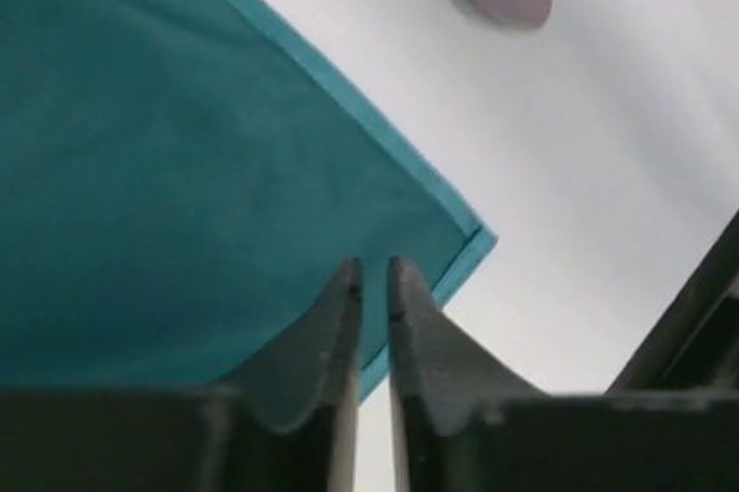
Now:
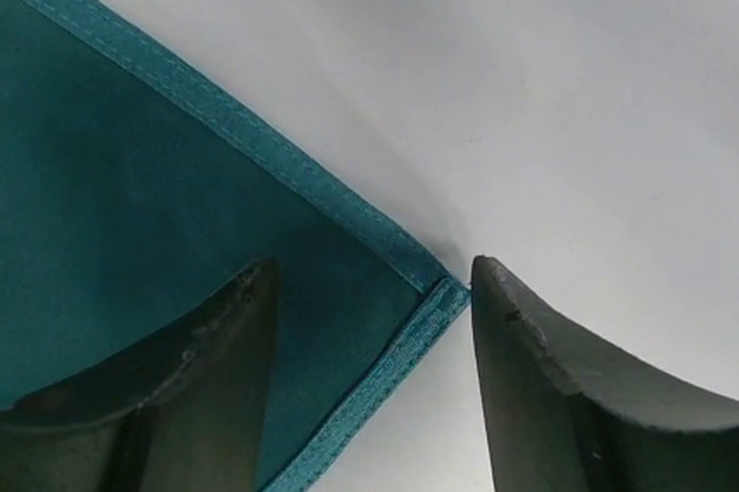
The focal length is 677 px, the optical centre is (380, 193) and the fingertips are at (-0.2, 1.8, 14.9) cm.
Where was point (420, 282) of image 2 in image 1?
[467, 229]
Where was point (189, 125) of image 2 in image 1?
[343, 120]
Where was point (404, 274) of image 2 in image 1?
[460, 223]
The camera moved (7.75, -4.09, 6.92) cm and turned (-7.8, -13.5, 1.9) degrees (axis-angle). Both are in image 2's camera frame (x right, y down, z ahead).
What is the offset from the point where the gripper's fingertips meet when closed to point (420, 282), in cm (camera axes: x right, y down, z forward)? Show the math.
Match in image 1: (467, 229)
Lens distortion: small
With the camera's turn undone = (467, 229) rotated by (7.8, 13.5, -1.9) degrees = (638, 130)
Shift in x = 638 - 420 = 218 px
Pixels from centre = 638 - 380 = 258 px
Depth = (focal length * move right - pixels from centre * move ahead) / shift = (677 * 7.75 - 258 * 6.92) / 218 = (5246.75 - 1785.36) / 218 = 3461.39 / 218 = 15.9 cm
Right of the camera = (x - centre x) * depth / focal length = (420 - 380) * 15.9 / 677 = 0.9 cm
Down from the camera = (y - centre y) * depth / focal length = (282 - 193) * 15.9 / 677 = 2.1 cm
Offset = (right, down, depth) - fingertips = (0.9, 2.1, 15.9) - (-0.2, 1.8, 14.9) = (1.1, 0.3, 1.0) cm
Between the fingers? yes
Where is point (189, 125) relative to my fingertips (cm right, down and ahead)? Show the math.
Match in image 1: (343, 120)
Lens distortion: small
With the camera's turn undone = (343, 120) rotated by (7.8, 13.5, -1.9) degrees = (501, 21)
Shift in x = 501 - 189 = 312 px
Pixels from centre = 501 - 380 = 121 px
Depth = (focal length * move right - pixels from centre * move ahead) / shift = (677 * 7.75 - 121 * 6.92) / 312 = (5246.75 - 837.32) / 312 = 4409.43 / 312 = 14.1 cm
Right of the camera = (x - centre x) * depth / focal length = (189 - 380) * 14.1 / 677 = -4.0 cm
Down from the camera = (y - centre y) * depth / focal length = (125 - 193) * 14.1 / 677 = -1.4 cm
Offset = (right, down, depth) - fingertips = (-4.0, -1.4, 14.1) - (-0.2, 1.8, 14.9) = (-3.8, -3.2, -0.8) cm
Between the fingers? no
